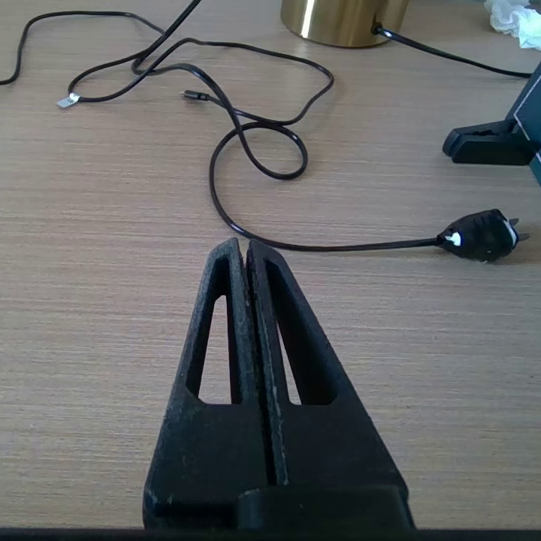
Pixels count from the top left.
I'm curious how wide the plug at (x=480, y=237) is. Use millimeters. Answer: 31 millimetres
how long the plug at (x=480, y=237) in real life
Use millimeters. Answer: 44 millimetres
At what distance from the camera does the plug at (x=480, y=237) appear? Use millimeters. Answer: 298 millimetres
